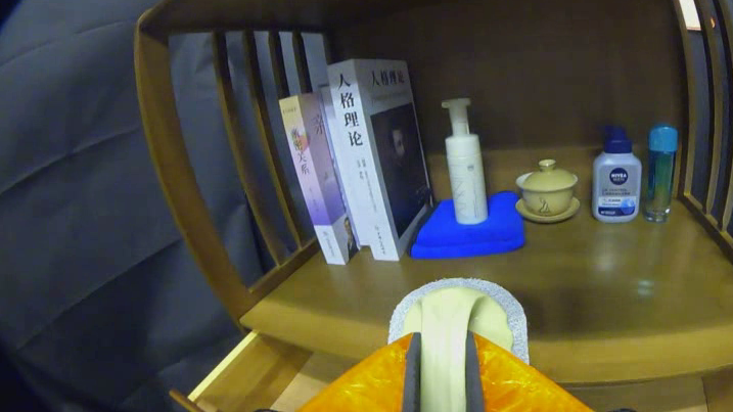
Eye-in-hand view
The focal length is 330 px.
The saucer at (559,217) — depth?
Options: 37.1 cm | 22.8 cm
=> 37.1 cm
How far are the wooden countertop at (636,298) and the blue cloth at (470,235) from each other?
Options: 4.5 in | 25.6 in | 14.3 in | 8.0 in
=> 8.0 in
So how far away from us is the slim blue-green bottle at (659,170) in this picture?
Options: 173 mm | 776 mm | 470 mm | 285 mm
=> 285 mm
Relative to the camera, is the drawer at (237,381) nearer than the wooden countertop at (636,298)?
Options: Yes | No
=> No
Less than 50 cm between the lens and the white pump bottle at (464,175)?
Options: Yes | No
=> Yes
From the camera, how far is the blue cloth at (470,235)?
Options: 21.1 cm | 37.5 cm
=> 37.5 cm
